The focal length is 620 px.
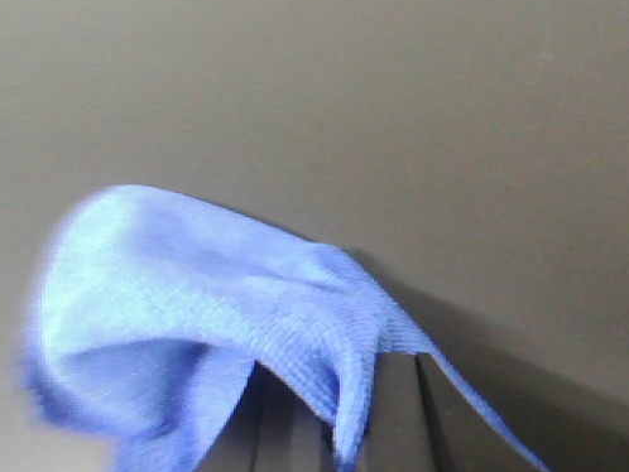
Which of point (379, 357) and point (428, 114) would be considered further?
point (428, 114)

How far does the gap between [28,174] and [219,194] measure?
6.7cm

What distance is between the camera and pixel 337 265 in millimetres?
137

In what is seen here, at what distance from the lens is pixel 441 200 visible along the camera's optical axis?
15.2 cm

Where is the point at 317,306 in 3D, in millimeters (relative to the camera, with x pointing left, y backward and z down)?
(-1, -112, 12)

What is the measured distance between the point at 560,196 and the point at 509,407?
49 millimetres

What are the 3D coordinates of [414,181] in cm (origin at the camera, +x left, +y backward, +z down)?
(-2.5, -15.6, -1.4)

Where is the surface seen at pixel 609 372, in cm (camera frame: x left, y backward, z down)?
(-5.9, -12.4, 2.7)

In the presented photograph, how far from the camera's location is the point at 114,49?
210mm

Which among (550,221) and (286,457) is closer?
(286,457)

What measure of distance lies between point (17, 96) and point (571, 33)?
0.568 feet

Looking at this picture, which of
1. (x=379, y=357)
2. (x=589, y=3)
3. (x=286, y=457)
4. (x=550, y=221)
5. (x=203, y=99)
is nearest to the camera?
(x=286, y=457)

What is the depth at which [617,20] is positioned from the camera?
15.8 cm

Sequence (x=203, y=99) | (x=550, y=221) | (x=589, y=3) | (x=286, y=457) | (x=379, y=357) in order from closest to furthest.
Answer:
(x=286, y=457) < (x=379, y=357) < (x=550, y=221) < (x=589, y=3) < (x=203, y=99)

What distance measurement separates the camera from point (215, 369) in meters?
0.15

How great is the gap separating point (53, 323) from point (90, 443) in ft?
0.10

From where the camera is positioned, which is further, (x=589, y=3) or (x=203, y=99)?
(x=203, y=99)

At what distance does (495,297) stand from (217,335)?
0.206 ft

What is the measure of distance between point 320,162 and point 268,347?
2.88 inches

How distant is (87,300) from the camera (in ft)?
0.46

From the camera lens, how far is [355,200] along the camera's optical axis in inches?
6.27

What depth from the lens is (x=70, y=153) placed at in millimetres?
196

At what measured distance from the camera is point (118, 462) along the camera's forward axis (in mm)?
148
